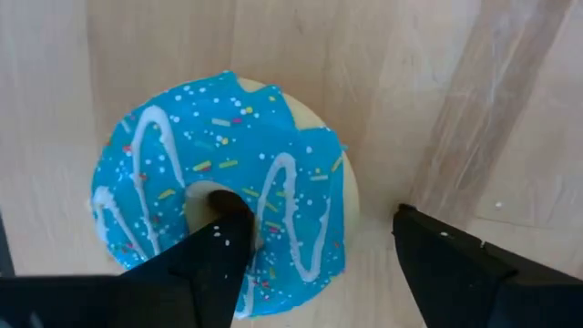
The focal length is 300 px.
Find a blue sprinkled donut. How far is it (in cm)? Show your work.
Position in the image: (220, 179)
Opposite edges: (110, 137), (346, 243)
Size in pixels = √((346 − 110)² + (243 − 137)²) = 259 px
Real size ≈ 7.1 cm
Depth = focal length × real size ÷ size in pixels = 300 × 7.1 ÷ 259 = 8.2 cm
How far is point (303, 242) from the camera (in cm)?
8.1
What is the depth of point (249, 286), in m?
0.091
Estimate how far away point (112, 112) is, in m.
0.094
